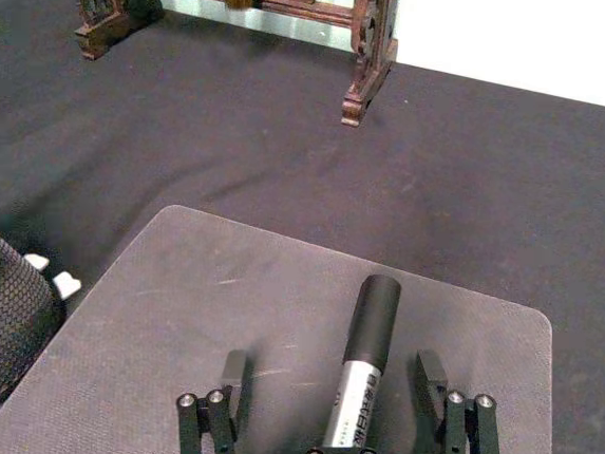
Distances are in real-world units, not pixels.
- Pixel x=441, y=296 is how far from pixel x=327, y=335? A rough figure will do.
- 6 cm
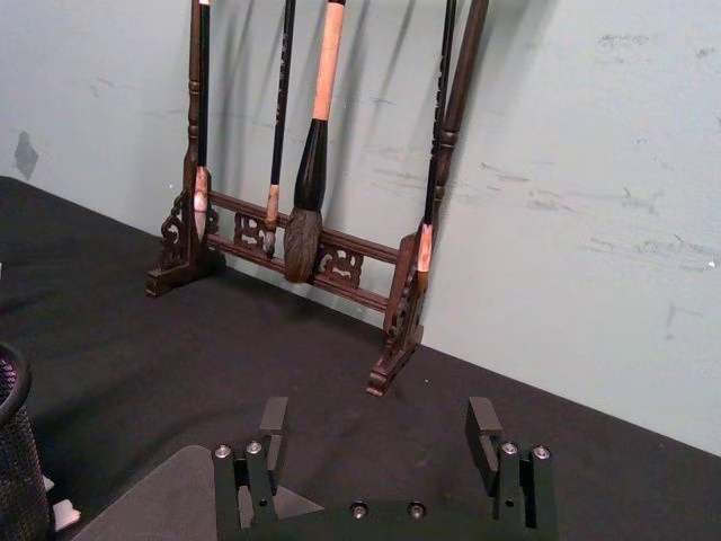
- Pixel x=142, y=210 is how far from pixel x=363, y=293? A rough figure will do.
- 37 cm
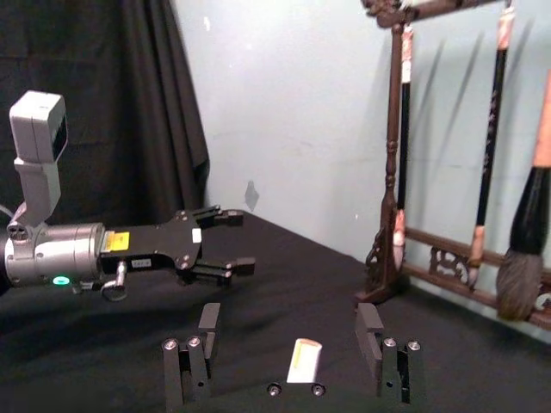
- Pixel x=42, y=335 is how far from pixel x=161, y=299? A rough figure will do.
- 14 cm
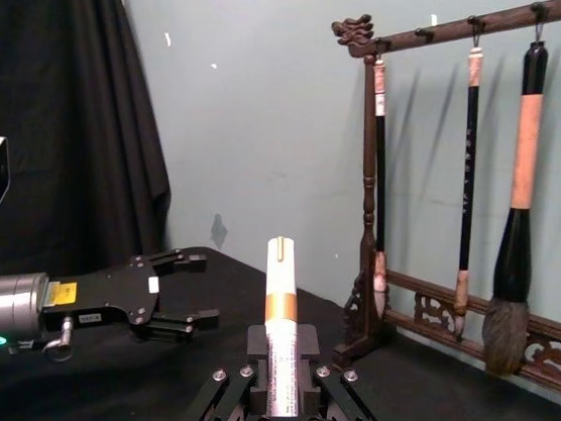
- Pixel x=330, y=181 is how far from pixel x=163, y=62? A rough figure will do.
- 54 cm
